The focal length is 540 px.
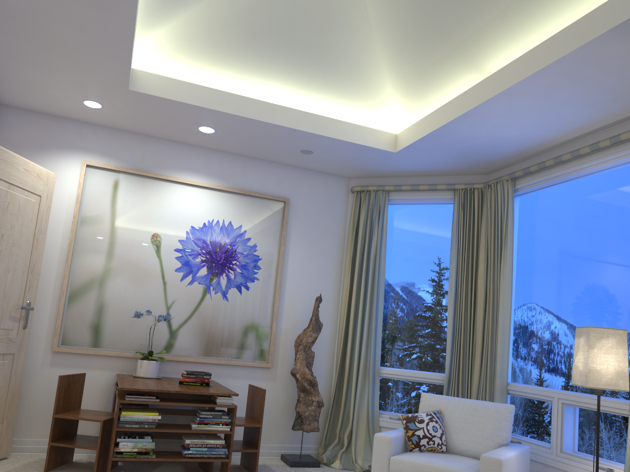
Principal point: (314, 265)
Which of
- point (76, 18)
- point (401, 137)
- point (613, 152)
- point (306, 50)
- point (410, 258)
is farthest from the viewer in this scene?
point (410, 258)

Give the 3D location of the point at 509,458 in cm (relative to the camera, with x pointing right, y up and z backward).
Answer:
(111, -110, -310)

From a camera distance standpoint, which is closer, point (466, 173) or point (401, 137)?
point (401, 137)

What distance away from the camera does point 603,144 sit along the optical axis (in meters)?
3.39

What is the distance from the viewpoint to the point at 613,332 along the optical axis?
2.83 meters

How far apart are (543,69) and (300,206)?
2.43 meters

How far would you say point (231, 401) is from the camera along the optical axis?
11.7ft

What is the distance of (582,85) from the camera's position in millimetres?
2959

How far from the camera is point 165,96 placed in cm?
365

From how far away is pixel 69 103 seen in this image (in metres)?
3.90

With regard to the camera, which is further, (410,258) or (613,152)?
(410,258)

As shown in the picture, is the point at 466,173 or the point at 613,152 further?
the point at 466,173

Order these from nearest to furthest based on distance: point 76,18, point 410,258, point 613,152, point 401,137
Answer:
point 76,18
point 613,152
point 401,137
point 410,258

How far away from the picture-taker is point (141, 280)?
14.0ft

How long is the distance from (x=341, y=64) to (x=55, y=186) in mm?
2319

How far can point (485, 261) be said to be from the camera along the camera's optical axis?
14.3 ft

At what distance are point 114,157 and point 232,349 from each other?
5.91 feet

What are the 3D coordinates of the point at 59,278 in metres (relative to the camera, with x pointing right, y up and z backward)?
(-1.91, -0.10, -4.07)

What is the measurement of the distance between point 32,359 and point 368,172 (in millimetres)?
3055

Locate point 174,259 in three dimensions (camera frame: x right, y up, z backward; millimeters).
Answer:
(-1129, 50, -4376)

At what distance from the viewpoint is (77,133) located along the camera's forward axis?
4213mm

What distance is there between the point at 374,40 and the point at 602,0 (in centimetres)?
151

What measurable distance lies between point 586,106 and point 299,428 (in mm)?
3055
